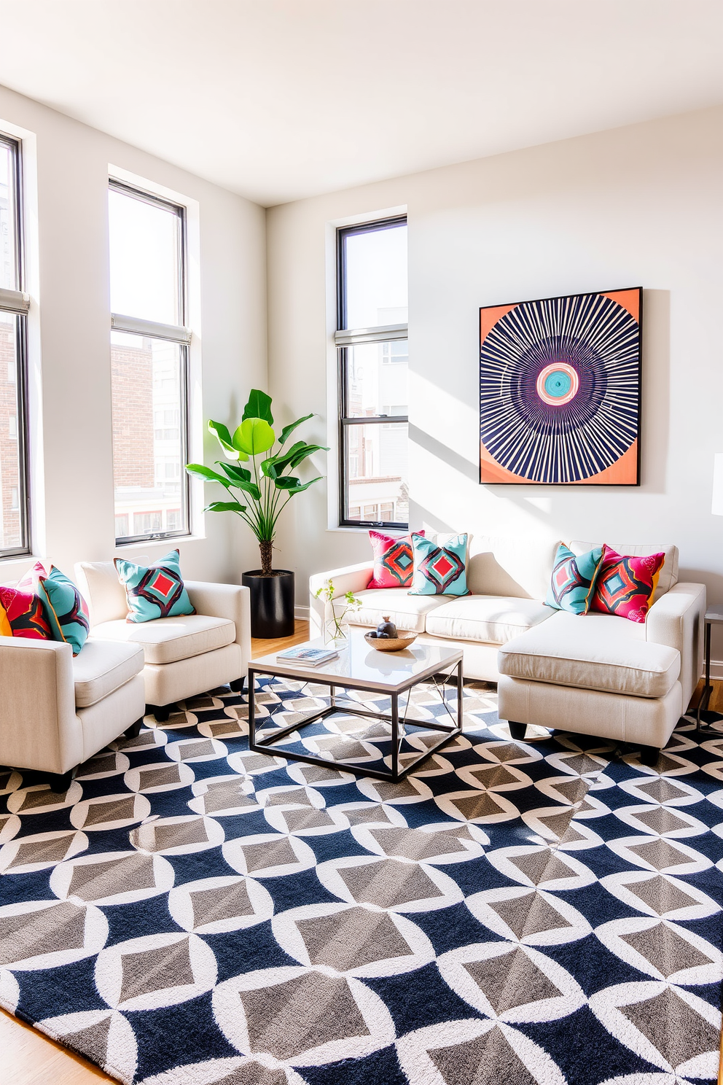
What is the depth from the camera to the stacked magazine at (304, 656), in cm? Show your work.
Edge pixels: (278, 653), (337, 657)
True span across the view ≈ 26.2 cm
Span in the image = √((337 − 278)² + (657 − 653)²) = 59 px
Focal length ≈ 760 px
Depth = focal length × true span ÷ span in the image = 760 × 26.2 ÷ 59 = 337.5 cm
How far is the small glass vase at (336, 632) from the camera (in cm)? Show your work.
Edge pixels: (334, 618), (334, 648)
True span across the view ≈ 16.9 cm
Span in the image = 648 − 618 = 30 px
Depth = focal length × true span ÷ span in the image = 760 × 16.9 ÷ 30 = 428.1 cm
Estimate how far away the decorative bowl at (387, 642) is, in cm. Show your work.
Edge pixels: (364, 639), (416, 637)
True span across the view ≈ 23.5 cm
Span in the image = √((416 − 364)² + (639 − 637)²) = 52 px
Depth = focal length × true span ÷ span in the image = 760 × 23.5 ÷ 52 = 343.5 cm
